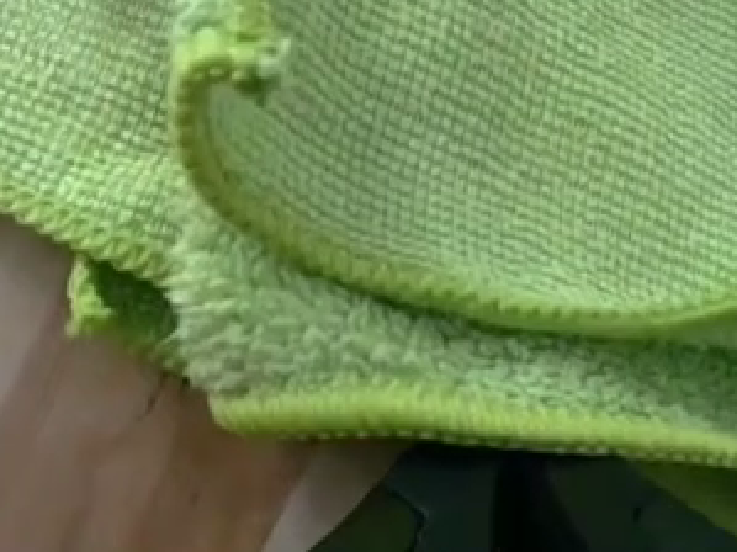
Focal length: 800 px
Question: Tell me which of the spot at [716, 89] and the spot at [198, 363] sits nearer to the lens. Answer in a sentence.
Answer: The spot at [198, 363] is the nearer one.

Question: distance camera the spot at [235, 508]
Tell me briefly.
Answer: About 0.099 m from the camera.

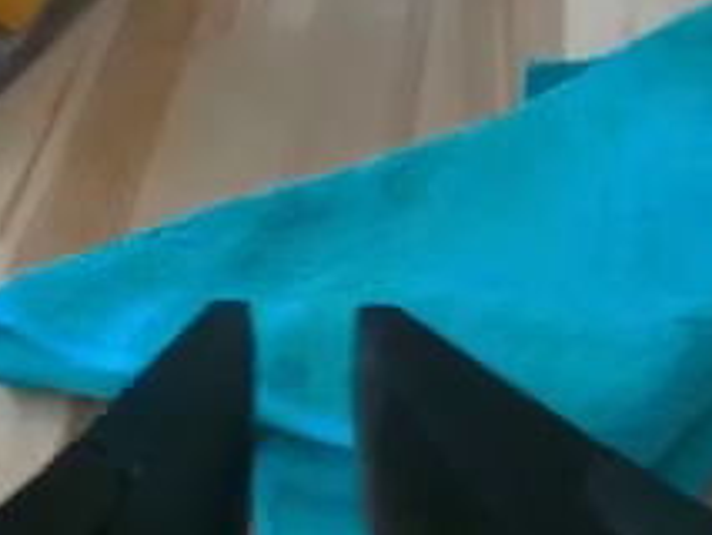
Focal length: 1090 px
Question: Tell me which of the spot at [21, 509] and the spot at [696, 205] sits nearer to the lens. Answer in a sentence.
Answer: The spot at [21, 509] is the nearer one.

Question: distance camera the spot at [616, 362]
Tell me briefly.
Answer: About 0.258 m from the camera.

